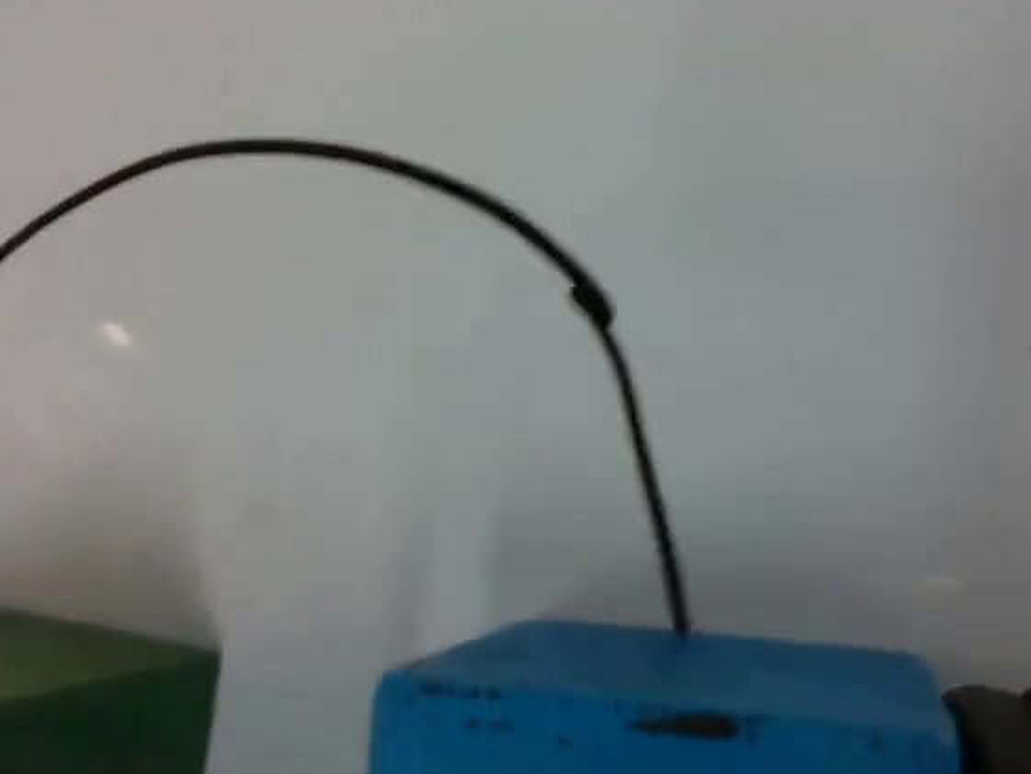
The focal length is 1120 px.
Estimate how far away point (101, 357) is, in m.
0.183
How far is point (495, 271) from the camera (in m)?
0.168
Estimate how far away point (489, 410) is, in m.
0.166
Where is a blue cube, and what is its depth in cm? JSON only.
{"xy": [662, 758], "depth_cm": 10.6}
